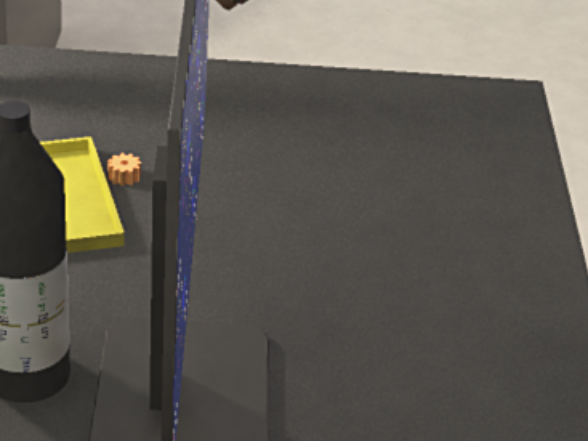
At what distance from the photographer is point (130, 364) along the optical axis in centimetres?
141.0

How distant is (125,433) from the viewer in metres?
1.33

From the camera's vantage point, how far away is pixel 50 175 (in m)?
1.25

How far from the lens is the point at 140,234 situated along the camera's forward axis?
1.60 m

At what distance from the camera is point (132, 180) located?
1680mm

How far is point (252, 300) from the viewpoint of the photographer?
1.52m

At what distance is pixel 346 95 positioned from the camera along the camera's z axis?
1.89 m
